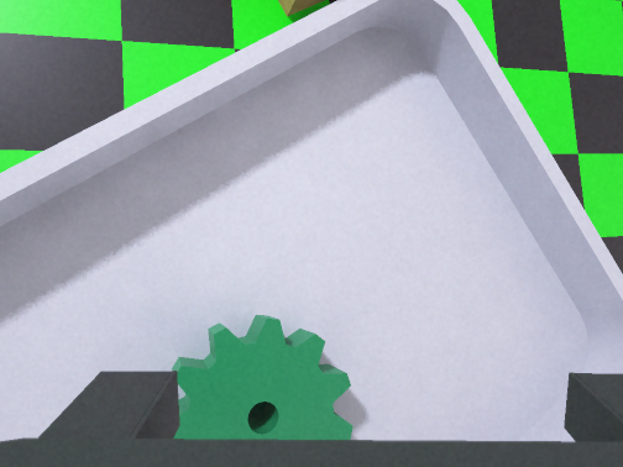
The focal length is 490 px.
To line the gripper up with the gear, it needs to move 2.7 centimetres left.
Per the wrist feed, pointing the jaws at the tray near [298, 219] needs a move up.
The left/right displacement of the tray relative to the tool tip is 1.8 centimetres left.
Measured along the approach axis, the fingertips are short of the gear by 3.6 centimetres.
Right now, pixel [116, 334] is 8.1 centimetres from the gripper tips.
